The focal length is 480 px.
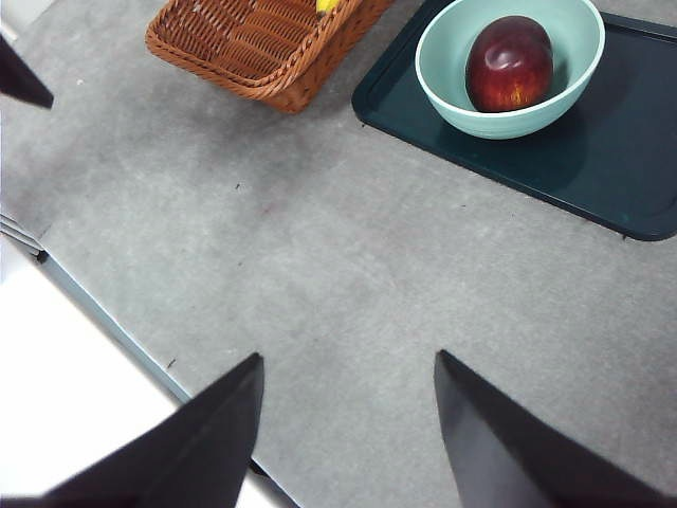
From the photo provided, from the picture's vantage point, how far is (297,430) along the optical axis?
12.39 inches

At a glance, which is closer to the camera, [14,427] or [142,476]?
[142,476]

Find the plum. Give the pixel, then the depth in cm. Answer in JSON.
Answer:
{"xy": [510, 64], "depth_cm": 31.7}

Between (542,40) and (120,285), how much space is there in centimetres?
38.0

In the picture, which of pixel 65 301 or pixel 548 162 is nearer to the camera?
pixel 548 162

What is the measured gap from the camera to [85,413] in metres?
0.37

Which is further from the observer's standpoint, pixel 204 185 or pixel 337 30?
pixel 204 185

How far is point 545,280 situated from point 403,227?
10.4cm

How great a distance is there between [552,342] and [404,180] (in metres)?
0.16

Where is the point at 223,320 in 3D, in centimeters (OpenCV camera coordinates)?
(-9.5, 5.2, 36.7)

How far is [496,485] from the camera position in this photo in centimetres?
8.3

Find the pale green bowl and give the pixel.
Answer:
(455, 101)

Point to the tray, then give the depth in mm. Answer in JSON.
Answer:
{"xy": [614, 180], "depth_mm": 315}

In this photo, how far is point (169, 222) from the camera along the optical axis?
42.8 centimetres

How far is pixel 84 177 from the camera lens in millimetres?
490

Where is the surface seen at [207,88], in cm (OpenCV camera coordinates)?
(-14.2, -16.8, 48.8)

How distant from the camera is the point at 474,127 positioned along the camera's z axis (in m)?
0.32

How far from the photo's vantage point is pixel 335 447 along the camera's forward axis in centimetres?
30.3

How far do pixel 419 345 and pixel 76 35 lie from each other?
0.60 m

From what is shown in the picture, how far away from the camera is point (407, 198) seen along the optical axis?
36.2cm
